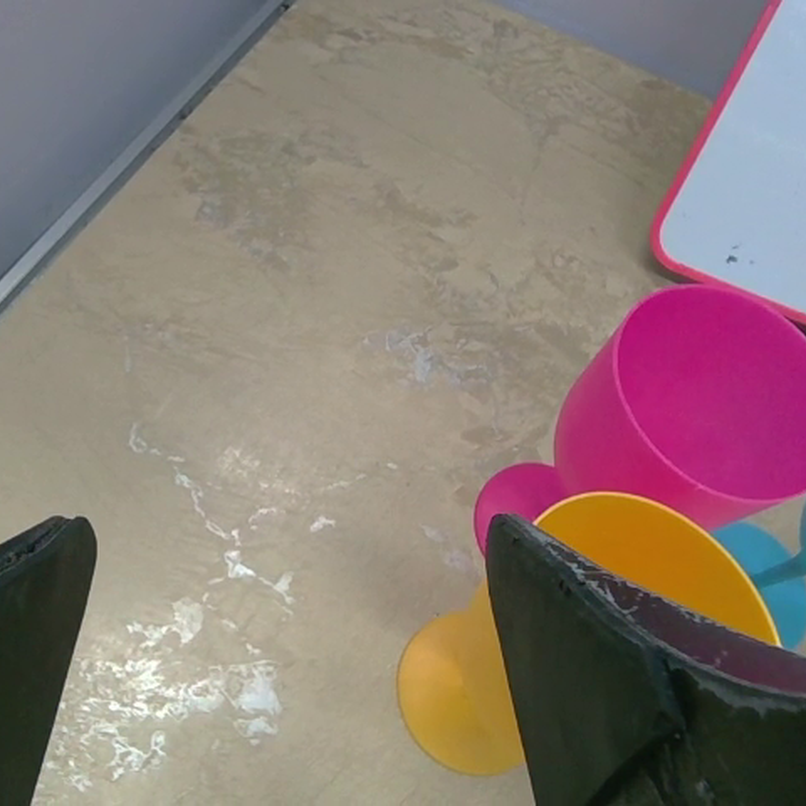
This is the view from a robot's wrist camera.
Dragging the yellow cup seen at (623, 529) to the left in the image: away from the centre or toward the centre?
toward the centre

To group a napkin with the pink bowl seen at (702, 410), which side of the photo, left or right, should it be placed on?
right

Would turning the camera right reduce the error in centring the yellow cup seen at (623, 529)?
yes

